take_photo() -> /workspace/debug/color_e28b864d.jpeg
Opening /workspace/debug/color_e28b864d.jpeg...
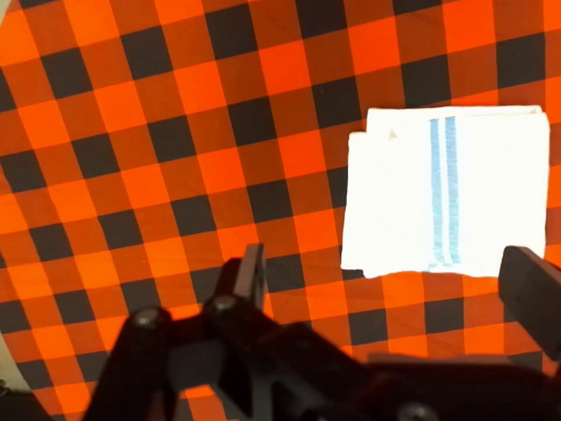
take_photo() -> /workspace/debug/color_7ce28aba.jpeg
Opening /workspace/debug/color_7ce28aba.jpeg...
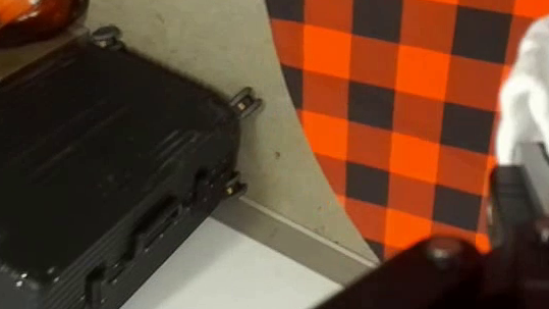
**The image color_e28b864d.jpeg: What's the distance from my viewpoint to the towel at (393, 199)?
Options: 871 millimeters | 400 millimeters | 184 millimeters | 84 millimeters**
400 millimeters

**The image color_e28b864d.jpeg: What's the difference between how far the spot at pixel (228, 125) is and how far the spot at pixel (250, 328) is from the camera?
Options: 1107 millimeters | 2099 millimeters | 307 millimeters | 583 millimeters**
307 millimeters

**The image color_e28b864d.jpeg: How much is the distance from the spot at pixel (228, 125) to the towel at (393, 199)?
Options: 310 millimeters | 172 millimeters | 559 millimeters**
172 millimeters

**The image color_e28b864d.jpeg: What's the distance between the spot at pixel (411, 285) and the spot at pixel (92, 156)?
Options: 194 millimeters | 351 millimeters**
351 millimeters

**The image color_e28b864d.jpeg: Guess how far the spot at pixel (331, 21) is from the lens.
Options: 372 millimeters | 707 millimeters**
372 millimeters

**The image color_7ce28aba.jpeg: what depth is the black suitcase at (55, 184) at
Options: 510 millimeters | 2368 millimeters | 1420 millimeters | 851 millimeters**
1420 millimeters

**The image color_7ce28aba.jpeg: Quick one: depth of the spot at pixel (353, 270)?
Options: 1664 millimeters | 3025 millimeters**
1664 millimeters

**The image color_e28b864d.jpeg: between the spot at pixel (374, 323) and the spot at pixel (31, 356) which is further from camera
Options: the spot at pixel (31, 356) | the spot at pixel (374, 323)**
the spot at pixel (31, 356)

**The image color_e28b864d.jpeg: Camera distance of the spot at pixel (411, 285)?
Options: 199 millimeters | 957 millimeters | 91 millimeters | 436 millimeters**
436 millimeters

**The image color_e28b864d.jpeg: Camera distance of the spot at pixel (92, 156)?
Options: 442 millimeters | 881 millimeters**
442 millimeters

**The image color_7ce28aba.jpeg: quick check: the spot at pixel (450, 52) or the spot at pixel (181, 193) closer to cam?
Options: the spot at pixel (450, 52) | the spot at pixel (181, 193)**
the spot at pixel (450, 52)

